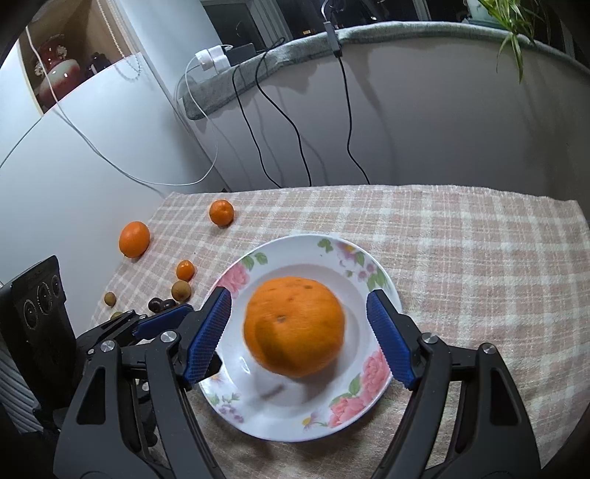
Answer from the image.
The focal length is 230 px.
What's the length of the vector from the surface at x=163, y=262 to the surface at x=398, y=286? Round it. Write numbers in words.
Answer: thirty-five centimetres
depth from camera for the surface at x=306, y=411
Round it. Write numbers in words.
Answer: twelve centimetres
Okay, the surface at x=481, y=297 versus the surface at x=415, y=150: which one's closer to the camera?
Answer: the surface at x=481, y=297
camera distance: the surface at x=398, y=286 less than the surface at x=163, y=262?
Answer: yes
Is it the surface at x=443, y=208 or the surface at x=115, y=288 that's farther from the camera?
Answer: the surface at x=115, y=288
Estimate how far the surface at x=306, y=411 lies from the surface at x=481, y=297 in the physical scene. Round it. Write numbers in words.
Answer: seventeen centimetres
